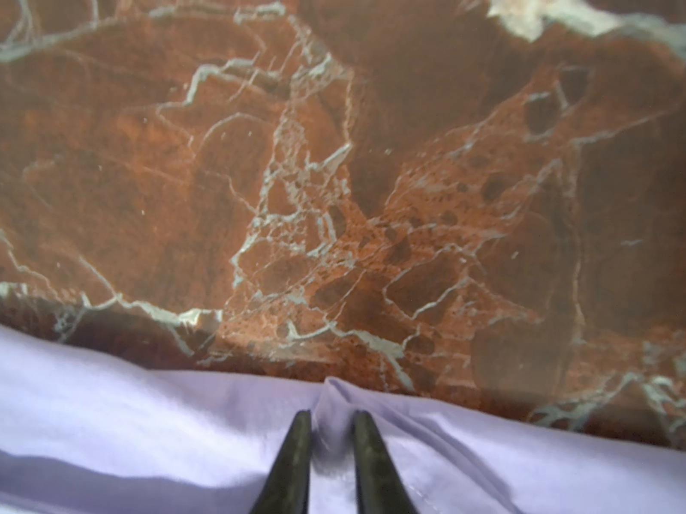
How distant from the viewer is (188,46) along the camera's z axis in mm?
104

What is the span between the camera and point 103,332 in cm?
11.8

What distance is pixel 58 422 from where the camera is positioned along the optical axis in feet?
0.375

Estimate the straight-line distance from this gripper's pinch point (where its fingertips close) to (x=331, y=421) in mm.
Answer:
11

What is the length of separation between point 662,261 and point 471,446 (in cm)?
8.4

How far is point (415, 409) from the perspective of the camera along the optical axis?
102mm

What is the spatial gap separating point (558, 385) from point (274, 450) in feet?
0.341

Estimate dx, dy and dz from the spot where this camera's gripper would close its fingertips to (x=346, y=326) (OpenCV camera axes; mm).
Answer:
(7, -26, 16)

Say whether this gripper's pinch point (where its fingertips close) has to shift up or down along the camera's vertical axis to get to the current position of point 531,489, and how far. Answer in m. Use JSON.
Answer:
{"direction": "down", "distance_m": 0.021}

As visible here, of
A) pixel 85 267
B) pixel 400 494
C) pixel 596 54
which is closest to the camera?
pixel 400 494

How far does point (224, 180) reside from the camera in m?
0.108

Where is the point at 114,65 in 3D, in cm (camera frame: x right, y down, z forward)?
(-8.7, -6.8, 10.7)

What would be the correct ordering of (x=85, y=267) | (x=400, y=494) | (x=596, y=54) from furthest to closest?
(x=85, y=267) > (x=596, y=54) > (x=400, y=494)

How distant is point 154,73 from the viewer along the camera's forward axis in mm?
106

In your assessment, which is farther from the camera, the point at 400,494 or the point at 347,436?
the point at 347,436

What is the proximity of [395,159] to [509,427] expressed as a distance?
9.3 cm

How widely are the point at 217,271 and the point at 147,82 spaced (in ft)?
0.235

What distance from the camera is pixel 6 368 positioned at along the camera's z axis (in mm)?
110

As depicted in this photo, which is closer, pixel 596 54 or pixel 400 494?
pixel 400 494

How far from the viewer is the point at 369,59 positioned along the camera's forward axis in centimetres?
9.9

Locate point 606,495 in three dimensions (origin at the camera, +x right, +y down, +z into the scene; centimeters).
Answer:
(8.4, 7.1, 9.6)

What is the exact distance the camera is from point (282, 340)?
4.41 inches

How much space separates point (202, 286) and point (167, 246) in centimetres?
2.0

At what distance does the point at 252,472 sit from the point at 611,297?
14.1cm

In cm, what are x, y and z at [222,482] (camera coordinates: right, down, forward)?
(-4.7, 8.3, 11.1)

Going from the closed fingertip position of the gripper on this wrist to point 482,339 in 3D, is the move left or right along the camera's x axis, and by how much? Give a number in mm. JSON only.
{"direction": "right", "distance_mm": 55}
